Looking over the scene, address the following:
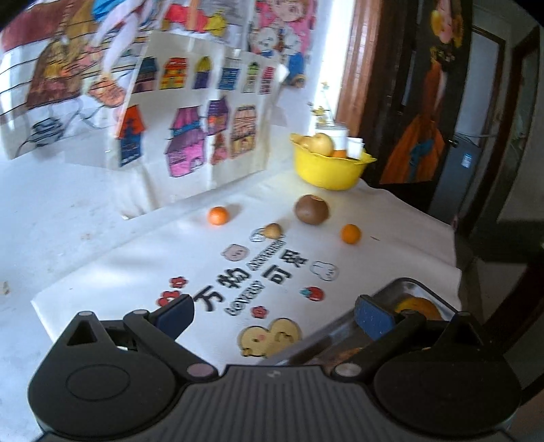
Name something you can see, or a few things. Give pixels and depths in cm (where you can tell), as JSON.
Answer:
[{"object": "small tan fruit", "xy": [273, 230], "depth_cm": 39.9}, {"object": "white printed cloth", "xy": [136, 272], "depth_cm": 29.5}, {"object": "yellow fruit", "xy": [417, 306]}, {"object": "steel tray", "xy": [405, 289], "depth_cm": 33.6}, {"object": "brown kiwi", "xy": [311, 209], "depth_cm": 43.9}, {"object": "yellow bowl", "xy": [330, 167], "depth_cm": 53.6}]

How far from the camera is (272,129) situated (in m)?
0.56

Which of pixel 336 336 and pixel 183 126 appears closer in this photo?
pixel 336 336

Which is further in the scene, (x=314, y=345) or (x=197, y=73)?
(x=197, y=73)

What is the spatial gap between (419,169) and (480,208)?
144.3cm

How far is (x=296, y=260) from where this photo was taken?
375 millimetres

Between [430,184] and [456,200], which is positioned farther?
[456,200]

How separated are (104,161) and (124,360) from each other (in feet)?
0.98

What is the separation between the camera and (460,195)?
5.257ft

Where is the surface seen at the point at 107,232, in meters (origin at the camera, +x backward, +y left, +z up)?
(-0.306, 0.240, 0.004)

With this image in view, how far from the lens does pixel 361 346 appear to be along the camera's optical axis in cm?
25.7

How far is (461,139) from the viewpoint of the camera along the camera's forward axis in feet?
4.63

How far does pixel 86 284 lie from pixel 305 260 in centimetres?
31.5

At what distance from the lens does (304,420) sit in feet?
0.13

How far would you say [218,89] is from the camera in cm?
35.5

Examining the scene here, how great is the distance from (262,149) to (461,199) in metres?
1.89

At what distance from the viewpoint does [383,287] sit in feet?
1.07

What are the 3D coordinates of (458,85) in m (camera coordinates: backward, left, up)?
(-0.920, -1.009, 0.826)
